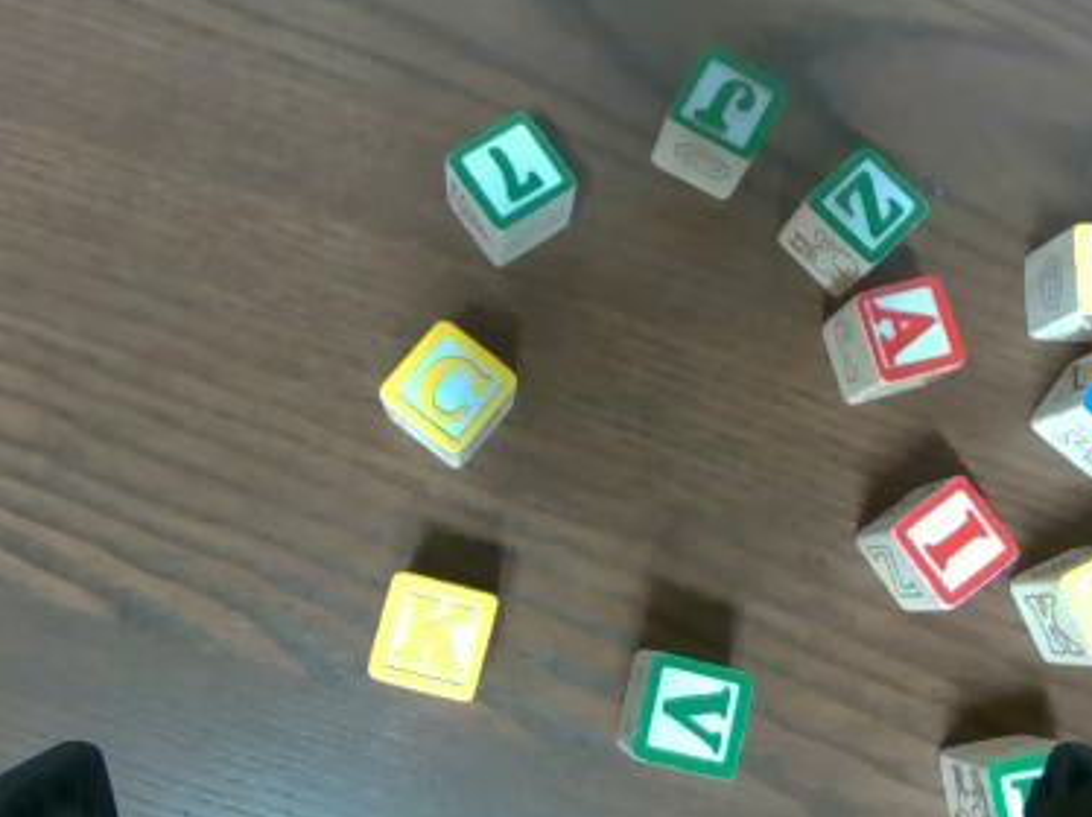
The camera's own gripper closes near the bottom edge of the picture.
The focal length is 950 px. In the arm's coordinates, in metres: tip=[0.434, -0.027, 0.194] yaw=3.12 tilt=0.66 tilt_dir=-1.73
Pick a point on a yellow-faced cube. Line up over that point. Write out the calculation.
Yellow-faced cube: pixel (436, 614)
Where the gripper would land: (488, 698)
Gap right in the picture ~ -0.017 m
Gap up in the picture ~ 0.024 m
Picture right, in the arm's axes = (cos(yaw), sin(yaw)) = (cos(3.12), sin(3.12)) = (-1.000, 0.022)
Picture up, in the arm's axes = (-sin(yaw), cos(yaw)) = (-0.022, -1.000)
Move = gap right * picture right + gap up * picture up = -0.017 * (-1.000, 0.022) + 0.024 * (-0.022, -1.000) = (0.016, -0.024) m
New position = tip + move = (0.434, -0.027) + (0.016, -0.024) = (0.450, -0.051) m
Distance to move = sqrt(0.016**2 + (-0.024)**2) = 0.029 m
Lined up before moving (within 0.02 m)? 0.029 >= 0.02, so no
